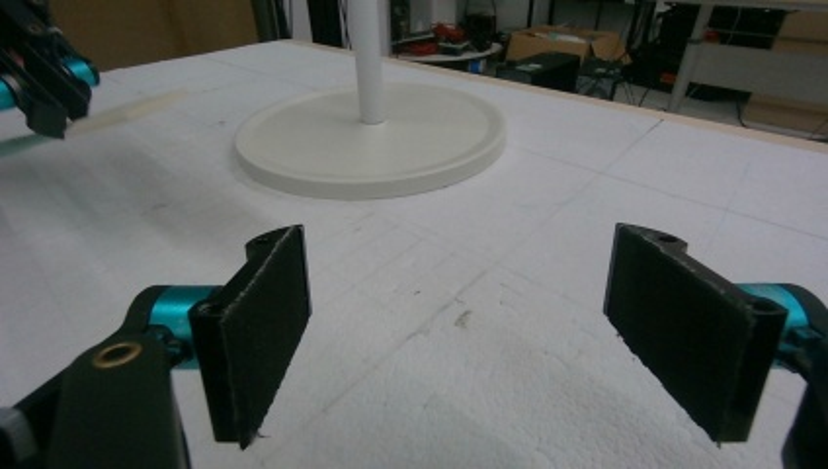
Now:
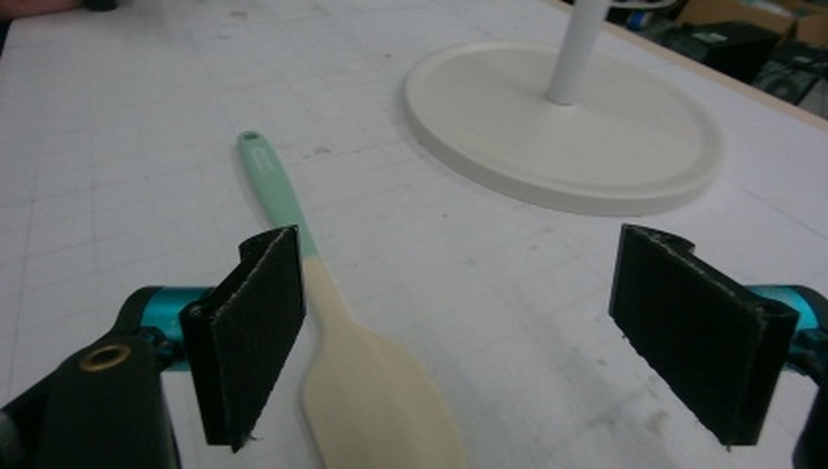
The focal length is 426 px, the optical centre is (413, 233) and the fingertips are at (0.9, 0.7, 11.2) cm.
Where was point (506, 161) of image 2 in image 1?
[328, 172]
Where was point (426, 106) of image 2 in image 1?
[256, 150]
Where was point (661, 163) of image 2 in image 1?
[457, 144]
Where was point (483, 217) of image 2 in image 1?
[314, 220]
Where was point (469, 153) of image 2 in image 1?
[295, 174]
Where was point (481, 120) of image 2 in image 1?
[305, 149]
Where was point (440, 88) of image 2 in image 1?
[268, 135]
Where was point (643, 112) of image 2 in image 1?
[443, 115]
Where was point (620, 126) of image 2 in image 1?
[424, 127]
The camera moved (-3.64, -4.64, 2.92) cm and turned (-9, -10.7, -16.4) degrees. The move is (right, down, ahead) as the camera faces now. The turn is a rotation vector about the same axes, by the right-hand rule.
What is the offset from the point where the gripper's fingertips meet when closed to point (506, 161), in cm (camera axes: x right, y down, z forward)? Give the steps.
Same point in image 1: (328, 172)
Lens distortion: small
With the camera's turn undone = (328, 172) rotated by (9, 10.7, 16.4) degrees = (437, 93)
Disparity in x = 437 - 506 = -69 px
Pixels from centre = 437 - 413 = 24 px
Depth = (focal length * move right - pixels from centre * move ahead) / disparity = (426 * (-3.64) - 24 * 2.92) / (-69) = (-1550.64 - 70.08) / (-69) = -1620.72 / (-69) = 23.5 cm
Right of the camera = (x - centre x) * depth / focal length = (506 - 413) * 23.5 / 426 = 5.1 cm
Down from the camera = (y - centre y) * depth / focal length = (161 - 233) * 23.5 / 426 = -4.0 cm
Offset = (right, down, depth) - fingertips = (5.1, -4.0, 23.5) - (0.9, 0.7, 11.2) = (4.2, -4.7, 12.3) cm
Between the fingers? no
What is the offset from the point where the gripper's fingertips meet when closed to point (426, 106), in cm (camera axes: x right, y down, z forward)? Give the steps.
Same point in image 1: (256, 150)
Lens distortion: small
With the camera's turn undone = (256, 150) rotated by (9, 10.7, 16.4) degrees = (374, 53)
Disparity in y = 53 - 106 = -53 px
Pixels from centre = 53 - 233 = -180 px
Depth = (focal length * move down - pixels from centre * move ahead) / disparity = (426 * (-4.64) - (-180) * 2.92) / (-53) = (-1976.64 - (-525.6)) / (-53) = -1451.04 / (-53) = 27.4 cm
Right of the camera = (x - centre x) * depth / focal length = (426 - 413) * 27.4 / 426 = 0.8 cm
Down from the camera = (y - centre y) * depth / focal length = (106 - 233) * 27.4 / 426 = -8.2 cm
Offset = (right, down, depth) - fingertips = (0.8, -8.2, 27.4) - (0.9, 0.7, 11.2) = (-0.1, -8.9, 16.2) cm
Between the fingers? no
